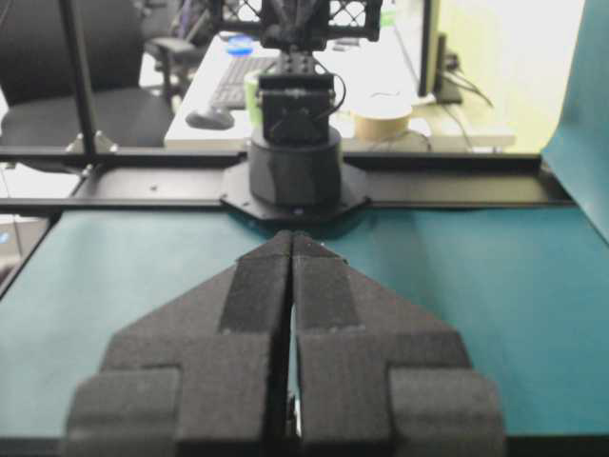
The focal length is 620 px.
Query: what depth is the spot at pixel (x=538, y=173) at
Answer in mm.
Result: The spot at pixel (x=538, y=173) sits about 748 millimeters away.
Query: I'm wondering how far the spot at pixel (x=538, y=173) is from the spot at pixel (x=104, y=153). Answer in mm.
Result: Approximately 544 millimeters.
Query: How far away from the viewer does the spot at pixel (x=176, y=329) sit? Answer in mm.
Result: The depth is 91 millimeters.
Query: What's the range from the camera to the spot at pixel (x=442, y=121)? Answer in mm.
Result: Estimated at 1050 millimeters.
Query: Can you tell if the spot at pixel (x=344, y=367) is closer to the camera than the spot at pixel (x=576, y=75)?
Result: Yes
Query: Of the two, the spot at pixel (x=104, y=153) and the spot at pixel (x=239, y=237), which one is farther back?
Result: The spot at pixel (x=104, y=153), it's more distant.
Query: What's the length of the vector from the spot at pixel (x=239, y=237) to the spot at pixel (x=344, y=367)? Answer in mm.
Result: The distance is about 544 millimeters.
